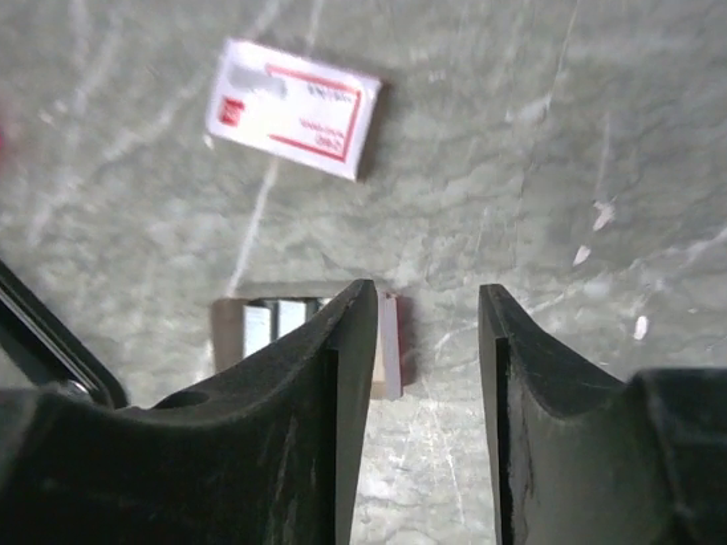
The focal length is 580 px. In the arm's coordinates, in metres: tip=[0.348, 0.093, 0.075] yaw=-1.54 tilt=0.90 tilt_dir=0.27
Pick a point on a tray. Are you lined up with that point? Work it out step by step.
Tray: pixel (23, 302)
Spot straight below the gripper: (486, 274)
Gap right in the picture ≈ -0.223 m
Gap up in the picture ≈ -0.020 m
Picture right, in the arm's axes = (cos(yaw), sin(yaw)) = (cos(-1.54), sin(-1.54)) = (0.031, -1.000)
Picture up, in the arm's axes = (-sin(yaw), cos(yaw)) = (1.000, 0.031)
Move = gap right × picture right + gap up × picture up = -0.223 × (0.031, -1.000) + (-0.020) × (1.000, 0.031) = (-0.027, 0.222) m
Target = tip + move = (0.348, 0.093) + (-0.027, 0.222) = (0.321, 0.315) m
Distance to move = √((-0.027)² + 0.222²) = 0.224 m
Lined up (within 0.02 m)? 0.224 ≥ 0.02, so no
